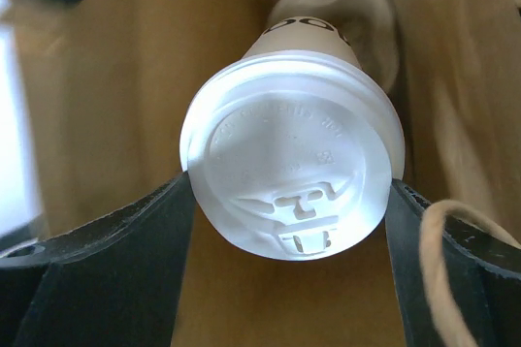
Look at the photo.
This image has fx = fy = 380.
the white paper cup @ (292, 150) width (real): 7.9 cm
